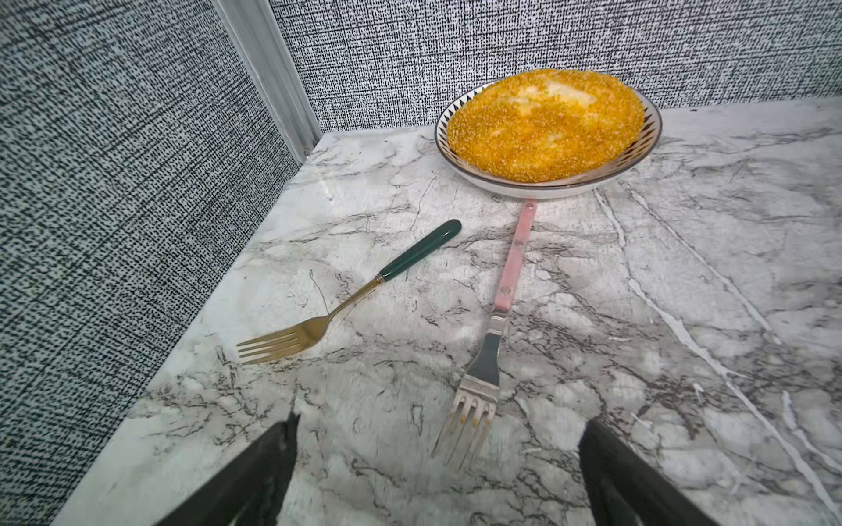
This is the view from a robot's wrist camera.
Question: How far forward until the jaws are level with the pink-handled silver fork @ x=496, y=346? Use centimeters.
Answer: About 8.5 cm.

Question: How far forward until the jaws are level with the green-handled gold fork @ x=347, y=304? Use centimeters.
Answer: About 12.9 cm.

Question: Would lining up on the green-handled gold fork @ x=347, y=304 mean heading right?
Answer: No.

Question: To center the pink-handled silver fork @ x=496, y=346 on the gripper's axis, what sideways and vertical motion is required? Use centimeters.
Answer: Right 4.3 cm and down 4.0 cm.

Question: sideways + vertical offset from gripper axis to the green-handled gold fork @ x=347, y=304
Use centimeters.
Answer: Left 6.4 cm and down 3.9 cm.

